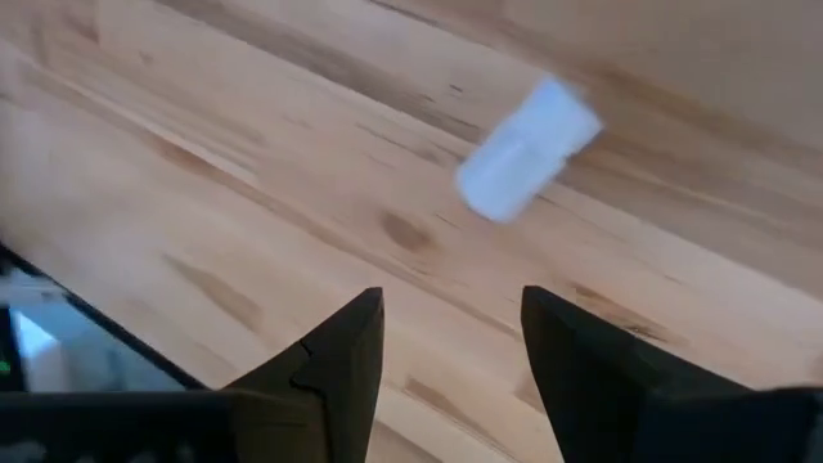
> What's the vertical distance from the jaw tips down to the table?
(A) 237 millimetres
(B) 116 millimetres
B
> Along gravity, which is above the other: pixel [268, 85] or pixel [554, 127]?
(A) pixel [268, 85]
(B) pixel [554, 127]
B
